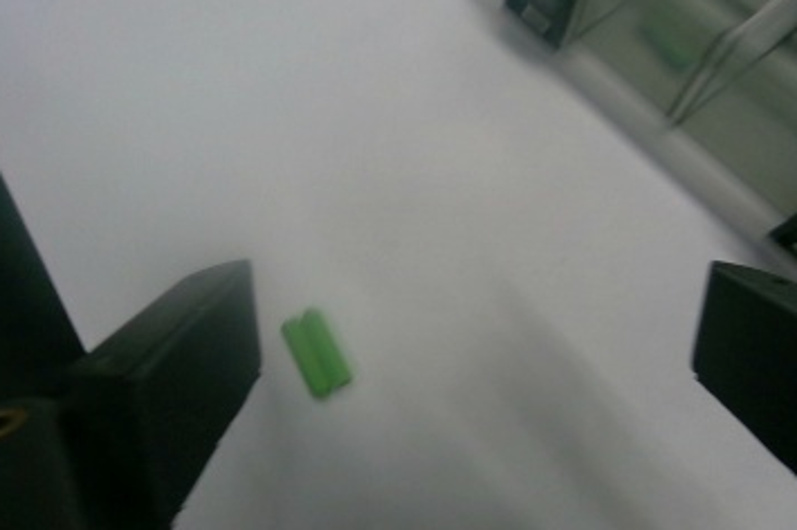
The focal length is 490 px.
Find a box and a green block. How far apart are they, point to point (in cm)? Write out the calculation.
Box: at (786, 115), depth ≈ 16.2 cm
Green block: at (310, 358), depth ≈ 14.6 cm
Offset across the image ≈ 17.4 cm
Depth offset = 16.2 - 14.6 = 1.6 cm
Total distance = √(offset across the image² + depth offset²) = √(17.4² + 1.6²) = 17.5 cm
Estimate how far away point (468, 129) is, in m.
0.172
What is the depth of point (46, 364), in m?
0.159
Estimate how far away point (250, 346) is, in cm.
8.8
